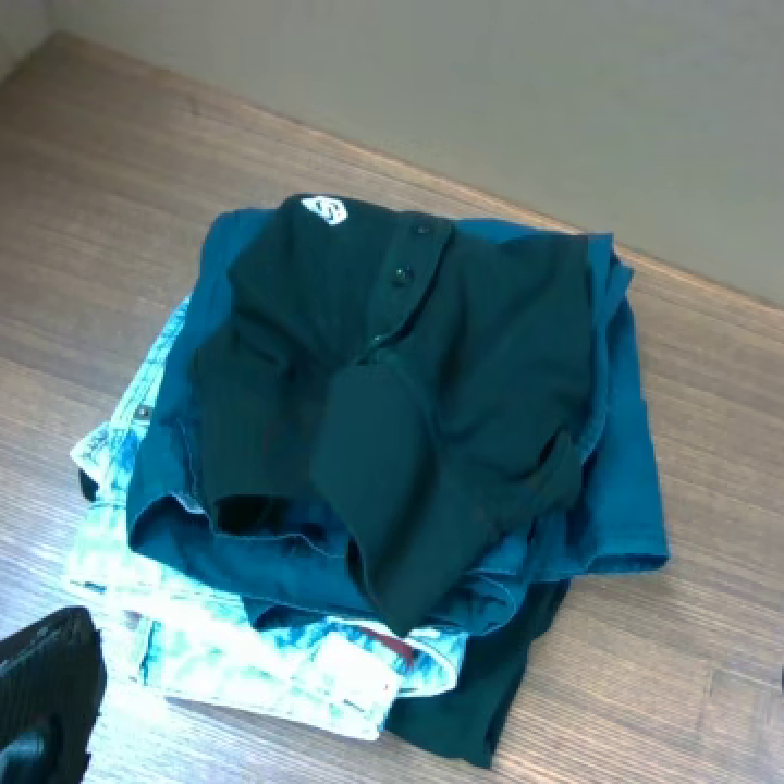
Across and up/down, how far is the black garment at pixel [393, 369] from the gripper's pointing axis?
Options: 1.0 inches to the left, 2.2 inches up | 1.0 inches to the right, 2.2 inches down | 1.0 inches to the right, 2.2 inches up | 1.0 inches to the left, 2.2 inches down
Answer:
1.0 inches to the left, 2.2 inches down
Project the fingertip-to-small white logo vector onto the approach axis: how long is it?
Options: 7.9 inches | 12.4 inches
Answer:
12.4 inches
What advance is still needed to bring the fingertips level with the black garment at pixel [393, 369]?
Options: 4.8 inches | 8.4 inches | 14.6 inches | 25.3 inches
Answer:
8.4 inches
